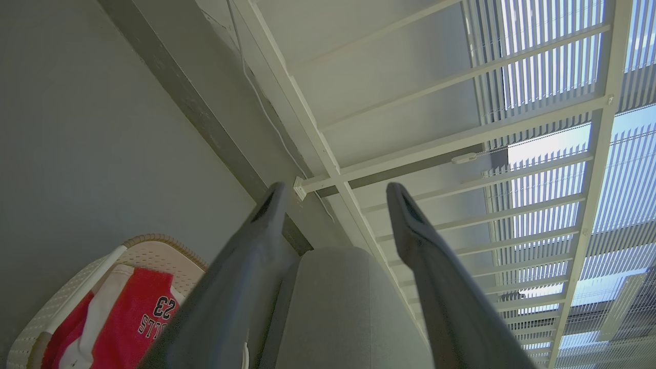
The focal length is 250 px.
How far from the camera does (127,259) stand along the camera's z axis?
0.39 m

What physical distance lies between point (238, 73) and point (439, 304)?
0.87 m

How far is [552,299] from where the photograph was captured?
143.0 centimetres

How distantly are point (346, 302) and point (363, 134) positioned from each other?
663mm

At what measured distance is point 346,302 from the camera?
0.60 metres

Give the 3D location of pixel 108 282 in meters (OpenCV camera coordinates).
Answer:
(-0.338, 0.165, 0.372)

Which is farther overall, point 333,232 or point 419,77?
point 333,232

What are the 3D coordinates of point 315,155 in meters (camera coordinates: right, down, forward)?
(-0.046, -0.086, 1.063)

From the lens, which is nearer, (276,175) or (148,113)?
(148,113)

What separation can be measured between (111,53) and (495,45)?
0.97 metres

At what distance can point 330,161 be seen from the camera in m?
0.84

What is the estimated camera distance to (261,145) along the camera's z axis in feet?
2.62

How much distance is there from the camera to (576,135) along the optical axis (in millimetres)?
826

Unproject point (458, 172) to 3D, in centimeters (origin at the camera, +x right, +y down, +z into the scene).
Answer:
(55.5, -1.2, 104.4)

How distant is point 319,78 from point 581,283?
1909 mm

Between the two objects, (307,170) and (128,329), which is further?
(307,170)

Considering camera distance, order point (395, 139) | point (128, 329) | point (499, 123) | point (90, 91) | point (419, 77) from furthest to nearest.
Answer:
point (395, 139) > point (419, 77) > point (499, 123) > point (90, 91) > point (128, 329)

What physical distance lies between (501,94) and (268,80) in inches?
31.40

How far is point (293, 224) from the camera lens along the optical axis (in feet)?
2.81

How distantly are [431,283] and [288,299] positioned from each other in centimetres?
69.5

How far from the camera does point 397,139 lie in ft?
3.42

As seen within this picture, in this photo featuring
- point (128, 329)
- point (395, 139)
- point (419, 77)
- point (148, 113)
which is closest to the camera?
point (128, 329)

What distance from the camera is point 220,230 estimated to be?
2.110 feet
